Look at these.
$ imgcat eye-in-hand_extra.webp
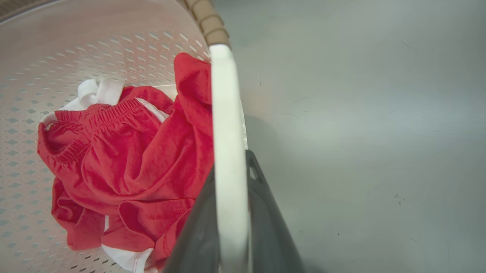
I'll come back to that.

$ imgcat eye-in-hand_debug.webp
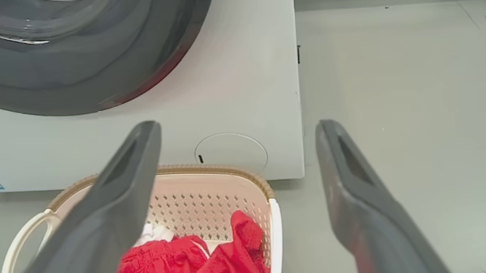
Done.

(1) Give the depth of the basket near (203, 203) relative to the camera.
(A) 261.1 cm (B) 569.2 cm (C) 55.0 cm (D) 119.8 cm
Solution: (C) 55.0 cm
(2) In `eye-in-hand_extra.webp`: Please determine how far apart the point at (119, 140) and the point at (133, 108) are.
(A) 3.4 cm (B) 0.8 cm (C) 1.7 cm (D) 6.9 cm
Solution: (A) 3.4 cm
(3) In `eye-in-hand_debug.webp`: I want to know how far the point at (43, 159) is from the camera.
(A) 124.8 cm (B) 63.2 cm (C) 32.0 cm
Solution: (B) 63.2 cm
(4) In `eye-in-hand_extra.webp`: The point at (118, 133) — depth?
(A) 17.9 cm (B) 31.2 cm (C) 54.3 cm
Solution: (A) 17.9 cm
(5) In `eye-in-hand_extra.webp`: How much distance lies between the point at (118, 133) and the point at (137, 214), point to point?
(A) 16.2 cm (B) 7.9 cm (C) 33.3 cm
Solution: (B) 7.9 cm
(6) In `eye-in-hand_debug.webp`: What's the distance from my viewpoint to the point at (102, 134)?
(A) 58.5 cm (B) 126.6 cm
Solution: (A) 58.5 cm
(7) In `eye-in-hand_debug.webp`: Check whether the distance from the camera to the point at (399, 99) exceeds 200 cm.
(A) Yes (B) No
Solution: (B) No
